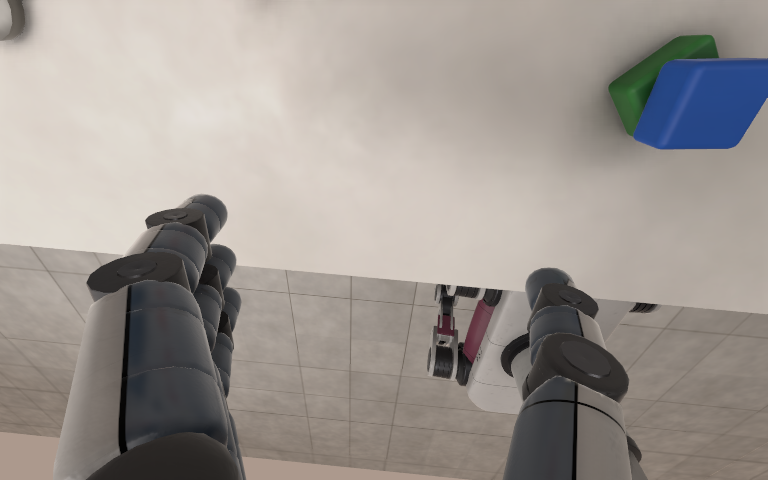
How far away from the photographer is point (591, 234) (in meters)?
0.293

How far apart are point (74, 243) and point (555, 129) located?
520 mm

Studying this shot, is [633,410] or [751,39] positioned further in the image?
[633,410]

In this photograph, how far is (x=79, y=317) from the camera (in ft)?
5.338

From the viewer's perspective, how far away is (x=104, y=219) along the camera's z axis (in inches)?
12.60

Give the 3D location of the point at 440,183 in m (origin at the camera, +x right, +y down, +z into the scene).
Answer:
(0.053, -0.053, 0.274)

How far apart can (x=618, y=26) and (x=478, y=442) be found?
8.433 feet

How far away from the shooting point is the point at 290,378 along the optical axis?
1.828m

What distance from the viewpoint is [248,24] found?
21.6cm

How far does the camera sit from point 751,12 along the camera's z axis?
0.641 feet

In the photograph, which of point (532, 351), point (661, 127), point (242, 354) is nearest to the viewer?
point (532, 351)

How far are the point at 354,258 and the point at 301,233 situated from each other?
63mm

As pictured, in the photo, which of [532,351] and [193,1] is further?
[193,1]

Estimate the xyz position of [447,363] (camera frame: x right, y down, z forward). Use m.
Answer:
(0.185, 0.361, 0.858)

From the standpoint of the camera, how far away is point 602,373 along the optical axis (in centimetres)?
7.8

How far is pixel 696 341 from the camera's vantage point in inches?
56.40

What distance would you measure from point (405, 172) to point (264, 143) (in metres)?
0.129

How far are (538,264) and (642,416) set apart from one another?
7.650 ft

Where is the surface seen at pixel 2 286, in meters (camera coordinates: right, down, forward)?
(-1.982, 0.242, 1.526)

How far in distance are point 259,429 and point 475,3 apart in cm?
277.8

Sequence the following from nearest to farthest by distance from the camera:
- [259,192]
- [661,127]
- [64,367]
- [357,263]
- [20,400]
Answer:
[661,127], [259,192], [357,263], [64,367], [20,400]

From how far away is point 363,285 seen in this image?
1.367 m

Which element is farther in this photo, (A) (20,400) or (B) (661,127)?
(A) (20,400)
